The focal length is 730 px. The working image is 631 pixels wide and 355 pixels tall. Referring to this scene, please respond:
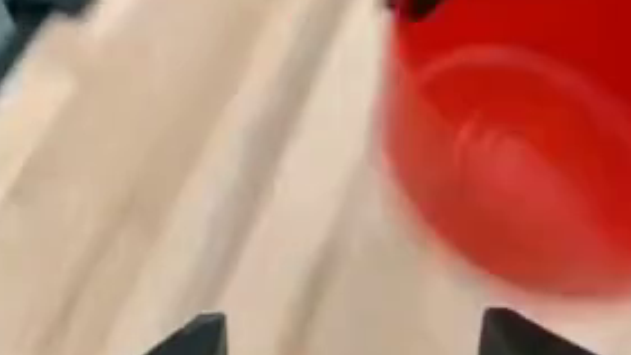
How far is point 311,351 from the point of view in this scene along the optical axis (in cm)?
35.2

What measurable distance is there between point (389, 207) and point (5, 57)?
0.872 ft

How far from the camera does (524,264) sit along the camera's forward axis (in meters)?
0.183

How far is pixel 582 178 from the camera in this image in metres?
0.216

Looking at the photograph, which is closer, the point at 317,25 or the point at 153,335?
the point at 153,335

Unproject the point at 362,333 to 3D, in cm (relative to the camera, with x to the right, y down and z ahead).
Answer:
(2.3, 7.8, 35.8)

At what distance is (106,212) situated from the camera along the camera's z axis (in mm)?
395

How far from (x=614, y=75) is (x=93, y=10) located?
0.364 meters

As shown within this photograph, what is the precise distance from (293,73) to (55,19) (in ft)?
0.550

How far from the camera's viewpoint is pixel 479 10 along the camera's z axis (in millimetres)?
222

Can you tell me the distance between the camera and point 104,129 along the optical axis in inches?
16.88

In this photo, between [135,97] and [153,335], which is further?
[135,97]

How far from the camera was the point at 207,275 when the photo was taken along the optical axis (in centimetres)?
37.5

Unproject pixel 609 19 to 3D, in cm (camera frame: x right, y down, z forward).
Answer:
(8.8, -4.7, 22.4)

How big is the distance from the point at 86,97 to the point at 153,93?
0.042 m

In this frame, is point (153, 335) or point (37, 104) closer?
point (153, 335)

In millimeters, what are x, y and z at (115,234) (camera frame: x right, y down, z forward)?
(-109, 31, 387)

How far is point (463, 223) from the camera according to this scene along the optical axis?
0.183 meters

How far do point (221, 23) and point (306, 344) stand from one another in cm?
23.1

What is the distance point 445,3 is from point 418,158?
5.6cm

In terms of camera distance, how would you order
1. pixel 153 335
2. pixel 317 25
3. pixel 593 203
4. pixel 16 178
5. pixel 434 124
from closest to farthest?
pixel 434 124 < pixel 593 203 < pixel 153 335 < pixel 16 178 < pixel 317 25

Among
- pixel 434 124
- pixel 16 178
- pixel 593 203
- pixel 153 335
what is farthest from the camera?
pixel 16 178

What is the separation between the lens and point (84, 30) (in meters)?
0.475
